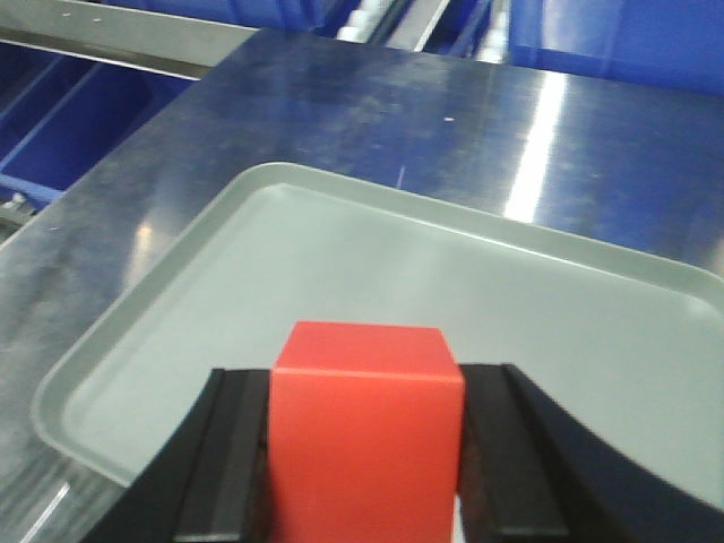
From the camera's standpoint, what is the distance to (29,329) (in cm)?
35.9

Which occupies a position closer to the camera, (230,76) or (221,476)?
(221,476)

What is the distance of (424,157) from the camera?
0.45 m

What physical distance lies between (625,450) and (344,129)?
0.32 m

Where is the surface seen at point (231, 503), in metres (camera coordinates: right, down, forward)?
(-0.017, 0.033, 0.075)

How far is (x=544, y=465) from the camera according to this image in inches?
3.23

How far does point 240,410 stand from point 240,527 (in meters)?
0.03

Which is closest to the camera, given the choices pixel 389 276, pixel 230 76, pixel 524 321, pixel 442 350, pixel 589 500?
pixel 589 500

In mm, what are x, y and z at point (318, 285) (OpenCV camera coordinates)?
(-28, 21, 370)

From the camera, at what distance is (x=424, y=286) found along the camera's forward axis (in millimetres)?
364

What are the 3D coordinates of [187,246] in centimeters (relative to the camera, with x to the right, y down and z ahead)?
(-12.0, -0.5, 38.9)

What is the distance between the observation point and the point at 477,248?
383mm

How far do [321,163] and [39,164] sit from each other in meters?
0.98

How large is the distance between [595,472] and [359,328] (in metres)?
0.05

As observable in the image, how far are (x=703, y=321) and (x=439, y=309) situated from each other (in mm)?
154

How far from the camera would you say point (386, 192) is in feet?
1.33

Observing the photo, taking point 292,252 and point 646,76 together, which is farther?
point 646,76

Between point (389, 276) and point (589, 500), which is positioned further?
point (389, 276)

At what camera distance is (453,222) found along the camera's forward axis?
1.292ft

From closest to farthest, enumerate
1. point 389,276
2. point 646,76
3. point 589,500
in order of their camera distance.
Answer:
point 589,500
point 389,276
point 646,76

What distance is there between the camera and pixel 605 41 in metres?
0.50

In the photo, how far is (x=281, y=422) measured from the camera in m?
0.09

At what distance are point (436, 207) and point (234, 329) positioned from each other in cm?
16.0
